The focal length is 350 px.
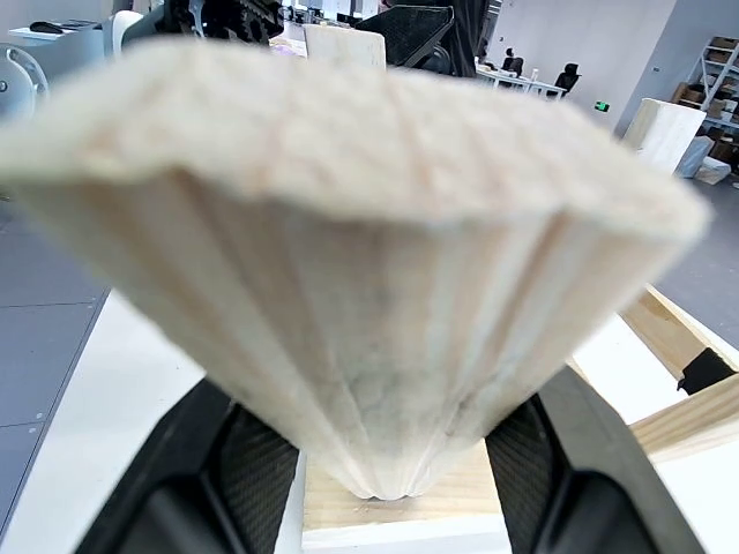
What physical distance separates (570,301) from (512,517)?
0.052 metres

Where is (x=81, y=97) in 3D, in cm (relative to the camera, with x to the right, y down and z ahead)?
(-3.1, -2.0, 3.6)

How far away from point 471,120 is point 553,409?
0.047 m

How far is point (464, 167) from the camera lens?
39 millimetres

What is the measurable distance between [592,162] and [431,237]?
0.077 feet

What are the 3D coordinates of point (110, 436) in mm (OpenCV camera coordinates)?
(-176, 92, 227)

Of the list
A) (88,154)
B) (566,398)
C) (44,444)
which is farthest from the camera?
(44,444)

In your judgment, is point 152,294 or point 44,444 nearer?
point 152,294

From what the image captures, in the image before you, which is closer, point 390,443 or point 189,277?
point 189,277

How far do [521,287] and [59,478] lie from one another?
0.926 ft

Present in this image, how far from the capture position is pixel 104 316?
0.303 metres

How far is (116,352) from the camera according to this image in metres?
0.278

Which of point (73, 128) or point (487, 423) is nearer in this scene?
point (73, 128)

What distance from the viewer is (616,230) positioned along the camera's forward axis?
3.7 centimetres

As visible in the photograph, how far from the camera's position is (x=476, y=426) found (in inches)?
2.68

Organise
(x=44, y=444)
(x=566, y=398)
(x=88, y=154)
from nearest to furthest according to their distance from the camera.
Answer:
(x=88, y=154) < (x=566, y=398) < (x=44, y=444)

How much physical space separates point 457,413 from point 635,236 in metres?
0.039

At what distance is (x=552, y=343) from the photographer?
0.050 meters

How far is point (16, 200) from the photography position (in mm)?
32

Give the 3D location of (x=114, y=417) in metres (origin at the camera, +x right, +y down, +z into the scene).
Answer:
(-0.181, 0.083, 0.237)

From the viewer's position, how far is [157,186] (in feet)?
0.104

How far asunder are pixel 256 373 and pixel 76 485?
0.241 m

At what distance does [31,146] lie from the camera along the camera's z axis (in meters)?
0.032
